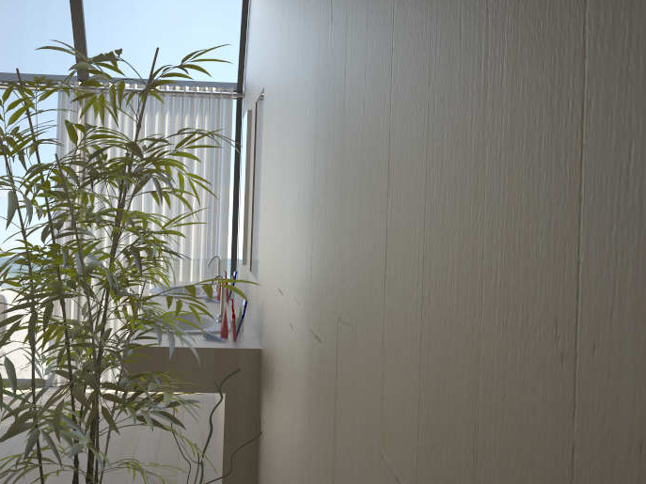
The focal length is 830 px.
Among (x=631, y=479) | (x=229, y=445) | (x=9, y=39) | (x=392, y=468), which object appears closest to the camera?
(x=631, y=479)

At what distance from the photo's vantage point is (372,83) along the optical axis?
118 cm

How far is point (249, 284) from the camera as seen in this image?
4236 millimetres

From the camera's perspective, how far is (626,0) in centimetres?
47

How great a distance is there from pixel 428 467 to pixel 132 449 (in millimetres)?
3855

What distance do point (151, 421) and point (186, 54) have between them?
14429 millimetres

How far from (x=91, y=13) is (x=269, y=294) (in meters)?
14.0

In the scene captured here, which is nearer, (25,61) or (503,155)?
(503,155)

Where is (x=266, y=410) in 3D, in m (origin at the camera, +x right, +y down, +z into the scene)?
(-0.20, 0.58, 2.92)

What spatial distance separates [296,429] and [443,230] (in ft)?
4.20

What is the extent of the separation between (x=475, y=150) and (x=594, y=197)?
0.75ft

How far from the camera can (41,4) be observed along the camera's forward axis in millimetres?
15213

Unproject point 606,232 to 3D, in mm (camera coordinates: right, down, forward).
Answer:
(163, -6, 493)

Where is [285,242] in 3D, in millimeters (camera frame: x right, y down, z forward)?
(-110, -1, 2414)

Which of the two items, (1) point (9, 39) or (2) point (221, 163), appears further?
(1) point (9, 39)

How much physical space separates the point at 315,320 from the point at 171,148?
409 centimetres

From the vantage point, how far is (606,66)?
1.62 ft

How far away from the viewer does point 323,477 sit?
1565mm

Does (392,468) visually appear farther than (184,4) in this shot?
No

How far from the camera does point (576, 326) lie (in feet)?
1.74

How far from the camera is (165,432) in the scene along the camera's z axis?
4780 millimetres

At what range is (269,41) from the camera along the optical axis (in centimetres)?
334

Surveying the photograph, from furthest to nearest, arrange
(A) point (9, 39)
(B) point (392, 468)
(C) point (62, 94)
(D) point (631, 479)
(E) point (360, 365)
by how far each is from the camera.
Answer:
(A) point (9, 39), (C) point (62, 94), (E) point (360, 365), (B) point (392, 468), (D) point (631, 479)
